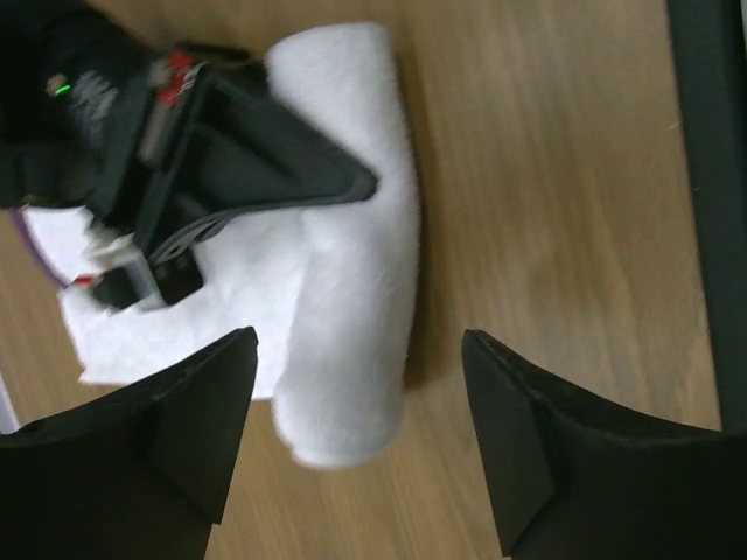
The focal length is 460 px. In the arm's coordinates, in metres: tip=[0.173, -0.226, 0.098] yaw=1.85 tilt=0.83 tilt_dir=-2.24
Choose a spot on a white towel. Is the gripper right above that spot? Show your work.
White towel: at (320, 279)
Going straight down, the gripper lands at: (455, 286)
Gap right in the image ≈ -0.047 m
Gap up in the image ≈ 0.006 m
Image right, in the arm's axes = (cos(yaw), sin(yaw)) = (cos(1.85), sin(1.85)) = (-0.276, 0.961)
Image up, in the arm's axes = (-sin(yaw), cos(yaw)) = (-0.961, -0.276)
Move = gap right · image right + gap up · image up = -0.047 · (-0.276, 0.961) + 0.006 · (-0.961, -0.276) = (0.007, -0.047) m
New position = tip + move = (0.173, -0.226) + (0.007, -0.047) = (0.180, -0.273) m
Length of the move = √(0.007² + (-0.047)²) = 0.048 m
Lined up (within 0.02 m)? 0.048 ≥ 0.02, so no
